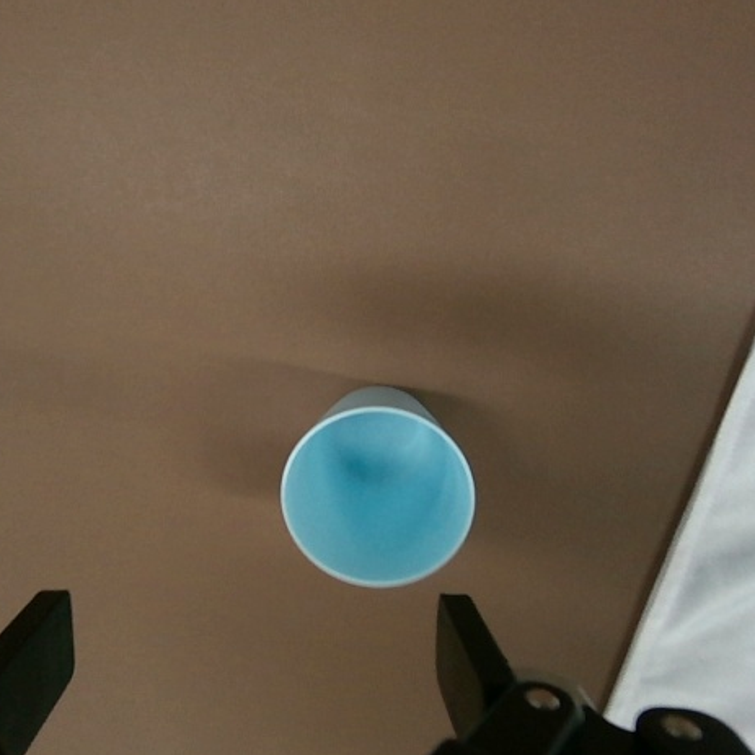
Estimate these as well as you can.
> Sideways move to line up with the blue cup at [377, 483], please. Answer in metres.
Approximately 0.05m right.
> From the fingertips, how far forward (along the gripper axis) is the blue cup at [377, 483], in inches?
About 7in along the axis.
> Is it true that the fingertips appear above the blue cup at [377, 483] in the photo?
No.
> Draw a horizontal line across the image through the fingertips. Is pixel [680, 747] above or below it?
Pixel [680, 747] appears below the fingertips in the image.
